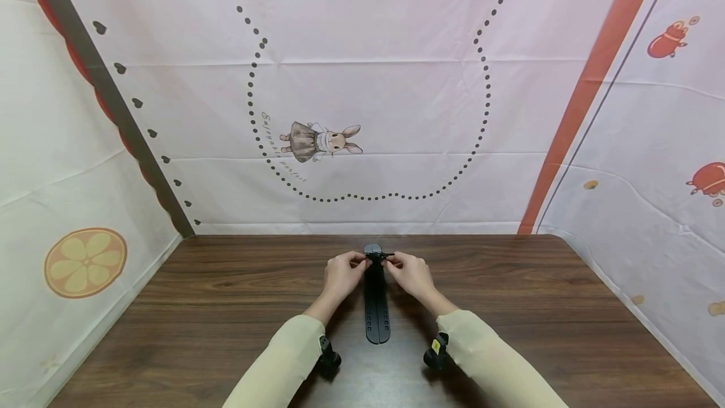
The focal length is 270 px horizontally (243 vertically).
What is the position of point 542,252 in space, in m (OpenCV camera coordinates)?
(0.429, 0.135, 0.659)

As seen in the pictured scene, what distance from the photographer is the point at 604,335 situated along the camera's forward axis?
48.2 centimetres

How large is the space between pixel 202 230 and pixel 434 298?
1.989 ft

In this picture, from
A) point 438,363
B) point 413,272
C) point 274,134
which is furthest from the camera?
point 274,134

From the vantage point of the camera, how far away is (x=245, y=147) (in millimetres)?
562

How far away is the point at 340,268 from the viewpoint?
492 mm

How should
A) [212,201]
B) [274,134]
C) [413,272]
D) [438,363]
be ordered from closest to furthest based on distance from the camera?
[438,363], [413,272], [274,134], [212,201]

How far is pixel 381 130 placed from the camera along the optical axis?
0.572 metres

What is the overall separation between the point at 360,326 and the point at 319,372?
4.19 inches

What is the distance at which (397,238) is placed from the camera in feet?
2.305

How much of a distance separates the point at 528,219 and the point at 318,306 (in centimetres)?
57.4

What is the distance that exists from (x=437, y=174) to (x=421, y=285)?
29.5cm

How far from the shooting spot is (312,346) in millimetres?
383

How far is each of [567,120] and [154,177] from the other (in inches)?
35.55

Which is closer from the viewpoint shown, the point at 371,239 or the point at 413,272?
the point at 413,272

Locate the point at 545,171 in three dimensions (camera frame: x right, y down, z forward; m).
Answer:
(0.414, -0.082, 0.624)

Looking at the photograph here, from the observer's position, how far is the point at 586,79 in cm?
51.2

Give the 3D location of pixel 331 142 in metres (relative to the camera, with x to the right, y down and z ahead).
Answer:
(-0.080, -0.147, 0.583)

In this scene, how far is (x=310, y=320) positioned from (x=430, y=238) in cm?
41.4

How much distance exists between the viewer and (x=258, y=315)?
51.3 cm

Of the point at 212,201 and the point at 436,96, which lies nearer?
the point at 436,96

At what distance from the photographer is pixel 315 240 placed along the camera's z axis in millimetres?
694

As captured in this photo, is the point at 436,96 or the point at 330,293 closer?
the point at 330,293
